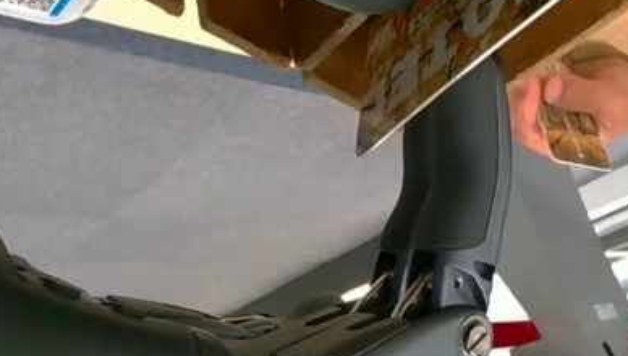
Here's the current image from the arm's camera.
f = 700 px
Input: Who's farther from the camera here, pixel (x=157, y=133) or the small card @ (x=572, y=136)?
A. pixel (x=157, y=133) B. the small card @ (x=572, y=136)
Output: A
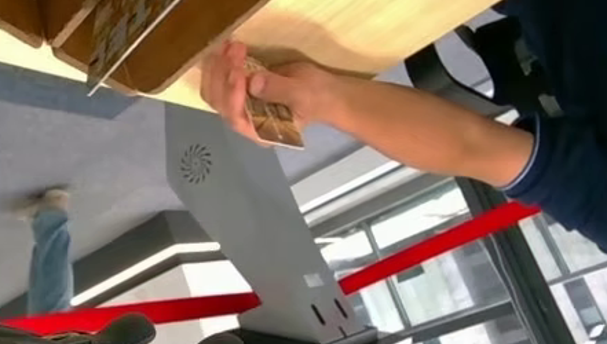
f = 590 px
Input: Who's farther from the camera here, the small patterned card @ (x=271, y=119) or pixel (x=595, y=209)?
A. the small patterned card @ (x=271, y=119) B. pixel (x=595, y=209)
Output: B
